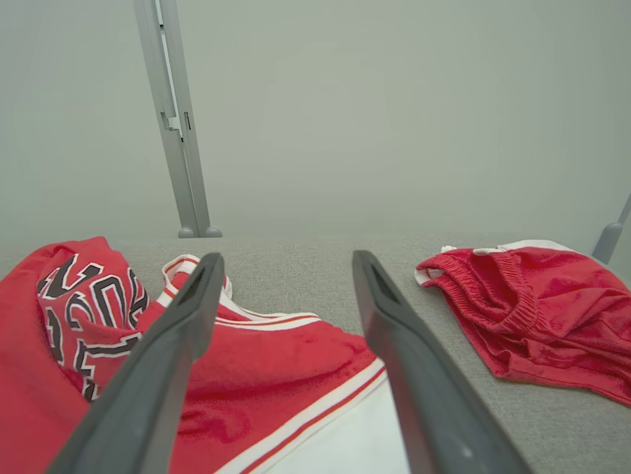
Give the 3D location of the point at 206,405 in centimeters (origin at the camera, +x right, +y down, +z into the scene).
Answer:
(-6.8, 10.6, 19.7)

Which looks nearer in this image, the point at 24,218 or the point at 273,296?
the point at 273,296

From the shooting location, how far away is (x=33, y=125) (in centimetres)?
62.7

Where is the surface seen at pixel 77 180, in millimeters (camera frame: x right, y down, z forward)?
(-551, -131, 691)

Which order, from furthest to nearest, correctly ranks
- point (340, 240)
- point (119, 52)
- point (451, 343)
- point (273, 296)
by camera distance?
point (119, 52) → point (340, 240) → point (273, 296) → point (451, 343)

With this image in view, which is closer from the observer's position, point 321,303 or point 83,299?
point 83,299

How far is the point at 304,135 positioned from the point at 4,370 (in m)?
0.594

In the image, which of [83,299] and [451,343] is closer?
[83,299]

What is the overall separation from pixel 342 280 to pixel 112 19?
63.8cm

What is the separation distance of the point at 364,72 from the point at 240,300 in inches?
20.36

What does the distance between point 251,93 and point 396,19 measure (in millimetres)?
291

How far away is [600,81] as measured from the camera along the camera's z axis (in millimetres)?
661

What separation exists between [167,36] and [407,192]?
1.898ft

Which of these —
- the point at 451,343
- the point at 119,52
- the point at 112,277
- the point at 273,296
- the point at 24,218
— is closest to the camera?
the point at 112,277

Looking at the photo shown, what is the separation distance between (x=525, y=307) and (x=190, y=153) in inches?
25.29

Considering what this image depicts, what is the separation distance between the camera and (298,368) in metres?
0.219

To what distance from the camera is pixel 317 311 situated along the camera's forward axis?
30.4 cm

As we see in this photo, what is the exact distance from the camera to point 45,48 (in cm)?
56.3

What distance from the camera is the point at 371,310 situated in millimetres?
91

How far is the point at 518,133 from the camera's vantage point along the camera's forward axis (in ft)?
2.297

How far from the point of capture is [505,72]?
2.119 feet

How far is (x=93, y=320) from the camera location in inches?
7.35

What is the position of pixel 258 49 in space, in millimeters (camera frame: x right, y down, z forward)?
(-105, -351, 597)
